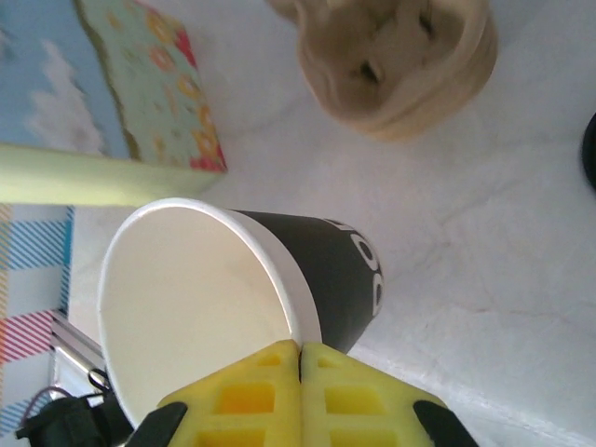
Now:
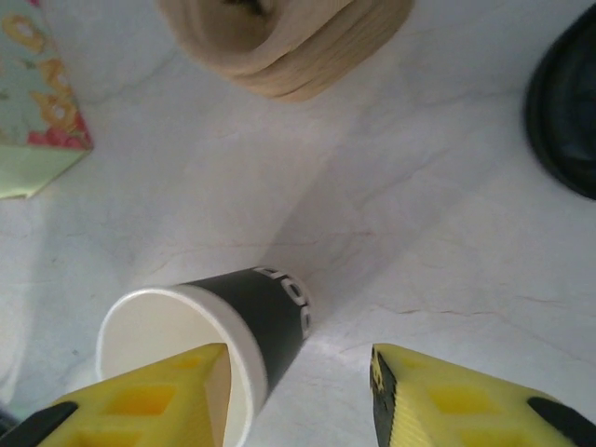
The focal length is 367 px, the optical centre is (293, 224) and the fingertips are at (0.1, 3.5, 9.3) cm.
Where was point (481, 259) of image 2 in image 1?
[546, 269]
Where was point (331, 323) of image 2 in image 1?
[414, 316]
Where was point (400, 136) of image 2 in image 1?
[479, 168]
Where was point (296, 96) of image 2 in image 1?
[397, 140]
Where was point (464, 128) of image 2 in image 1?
[532, 163]
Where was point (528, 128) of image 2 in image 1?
[585, 166]
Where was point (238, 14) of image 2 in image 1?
[360, 83]
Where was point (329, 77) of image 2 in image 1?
[423, 127]
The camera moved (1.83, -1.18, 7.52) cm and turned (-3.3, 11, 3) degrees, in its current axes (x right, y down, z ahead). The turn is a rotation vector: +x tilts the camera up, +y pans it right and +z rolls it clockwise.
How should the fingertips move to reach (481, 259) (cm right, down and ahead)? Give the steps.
In image 1: (546, 269)
Lens distortion: small
Without the rotation = (546, 269) rotated by (3.3, -11, -3) degrees = (454, 234)
Shift in x = 454 - 481 = -27 px
Pixels from centre = 454 - 293 = 161 px
Depth = (focal length × move right - pixels from centre × move ahead) / shift = (367 × 1.83 - 161 × 7.52) / (-27) = (671.61 - 1210.72) / (-27) = -539.11 / (-27) = 20.0 cm
Right of the camera = (x - centre x) × depth / focal length = (481 - 293) × 20.0 / 367 = 10.2 cm
Down from the camera = (y - centre y) × depth / focal length = (259 - 224) × 20.0 / 367 = 1.9 cm
From the fingertips = (right, down, depth) - fingertips = (10.2, 1.9, 20.0) - (0.1, 3.5, 9.3) = (10.1, -1.6, 10.7) cm
Between the fingers? no
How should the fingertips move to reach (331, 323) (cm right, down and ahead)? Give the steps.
In image 1: (414, 316)
Lens distortion: small
Without the rotation = (414, 316) rotated by (3.3, -11, -3) degrees = (343, 286)
Shift in y = 286 - 323 = -37 px
Pixels from centre = 286 - 224 = 62 px
Depth = (focal length × move down - pixels from centre × move ahead) / shift = (367 × (-1.18) - 62 × 7.52) / (-37) = (-433.06 - 466.24) / (-37) = -899.3 / (-37) = 24.3 cm
Right of the camera = (x - centre x) × depth / focal length = (331 - 293) × 24.3 / 367 = 2.5 cm
Down from the camera = (y - centre y) × depth / focal length = (323 - 224) × 24.3 / 367 = 6.6 cm
From the fingertips = (right, down, depth) - fingertips = (2.5, 6.6, 24.3) - (0.1, 3.5, 9.3) = (2.4, 3.1, 15.0) cm
Between the fingers? no
